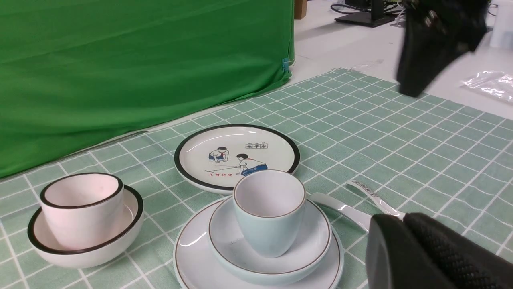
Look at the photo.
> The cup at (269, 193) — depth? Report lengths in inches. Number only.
15.2
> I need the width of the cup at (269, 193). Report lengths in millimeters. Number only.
66
